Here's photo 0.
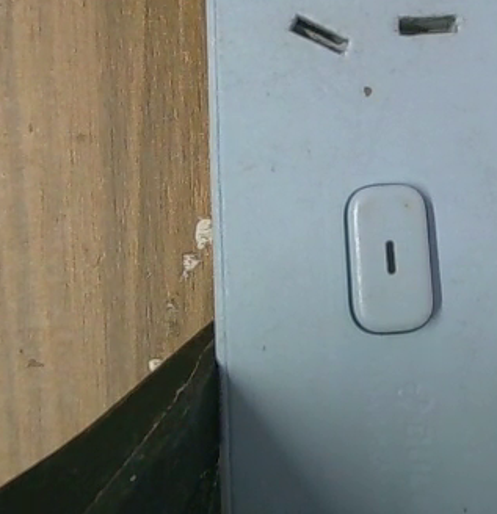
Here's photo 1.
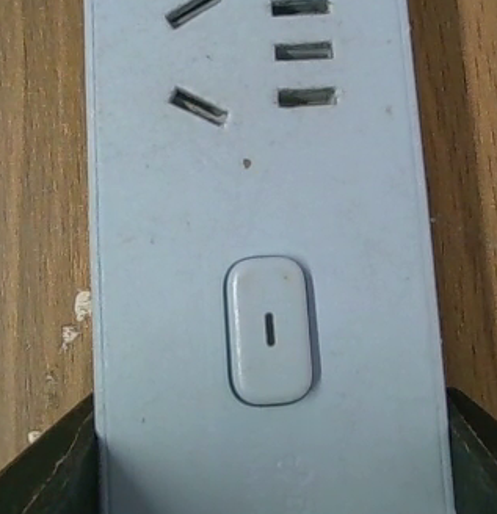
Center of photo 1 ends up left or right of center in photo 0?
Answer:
right
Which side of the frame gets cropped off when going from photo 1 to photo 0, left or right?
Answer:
right
